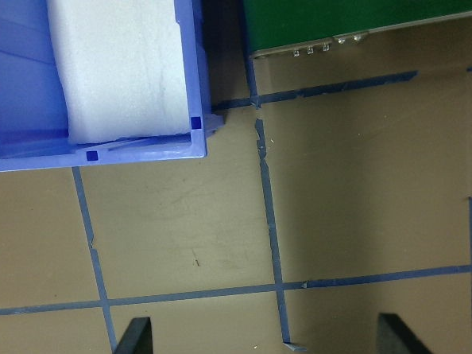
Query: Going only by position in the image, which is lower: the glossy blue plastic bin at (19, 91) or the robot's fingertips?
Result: The robot's fingertips.
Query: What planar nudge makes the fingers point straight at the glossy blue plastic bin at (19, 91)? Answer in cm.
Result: 22.1 centimetres to the left and 13.2 centimetres up.
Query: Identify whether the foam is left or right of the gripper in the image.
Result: Left.
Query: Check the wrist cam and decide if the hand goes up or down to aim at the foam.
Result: Up.
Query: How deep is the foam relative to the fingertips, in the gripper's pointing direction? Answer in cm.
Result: Roughly 26.0 centimetres.
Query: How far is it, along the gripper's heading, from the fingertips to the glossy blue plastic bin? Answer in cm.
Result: Roughly 21.1 centimetres.
